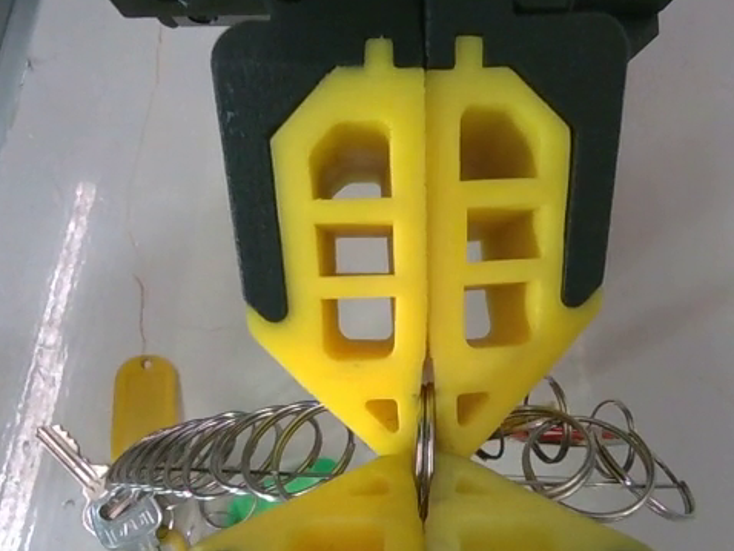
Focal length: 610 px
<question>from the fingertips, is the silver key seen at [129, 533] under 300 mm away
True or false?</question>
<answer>true</answer>
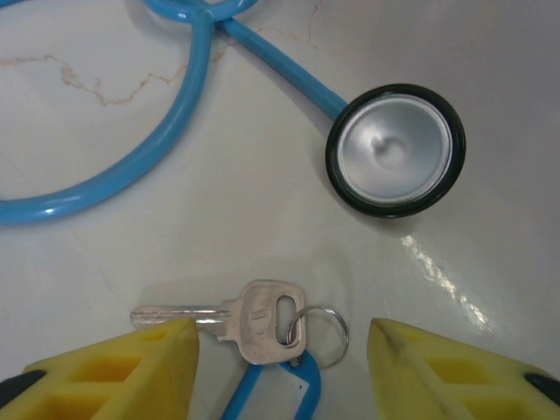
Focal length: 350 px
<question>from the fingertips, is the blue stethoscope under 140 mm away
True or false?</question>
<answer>true</answer>
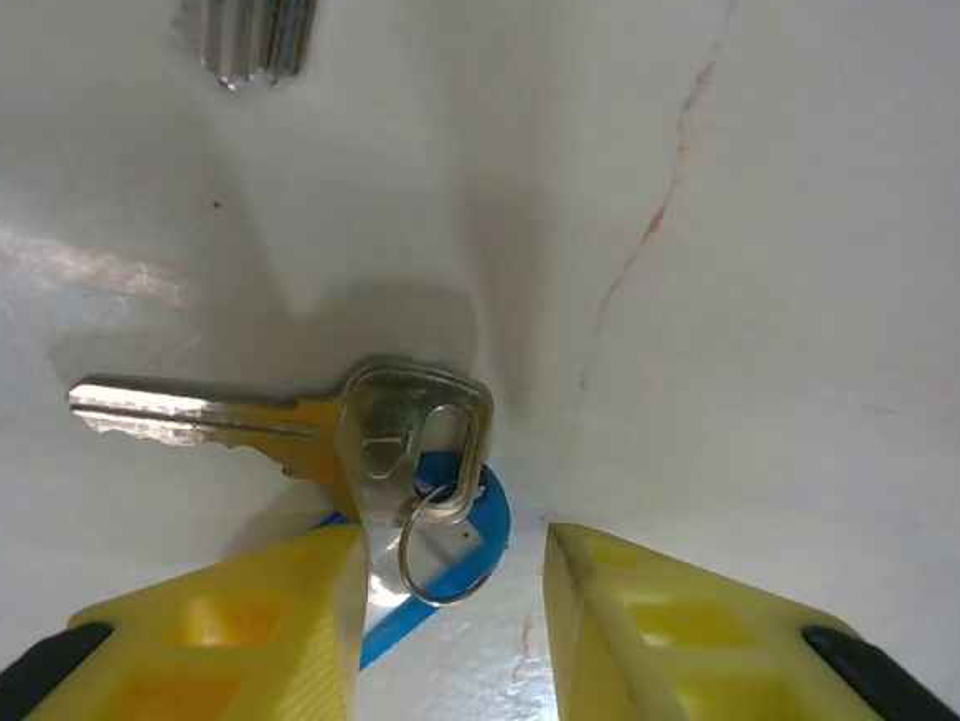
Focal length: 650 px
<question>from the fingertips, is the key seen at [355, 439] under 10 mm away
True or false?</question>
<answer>false</answer>
